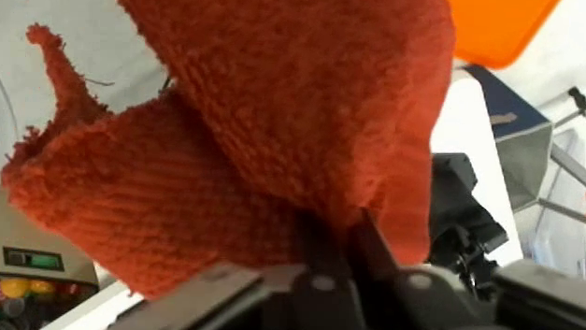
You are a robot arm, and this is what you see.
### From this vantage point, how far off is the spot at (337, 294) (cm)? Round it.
12 cm.

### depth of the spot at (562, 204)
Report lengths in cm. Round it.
182 cm.

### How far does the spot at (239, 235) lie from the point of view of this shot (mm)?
161 mm.

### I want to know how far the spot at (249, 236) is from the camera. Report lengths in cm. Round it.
16 cm.

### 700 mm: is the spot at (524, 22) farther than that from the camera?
Yes.

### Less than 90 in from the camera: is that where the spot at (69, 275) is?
Yes.

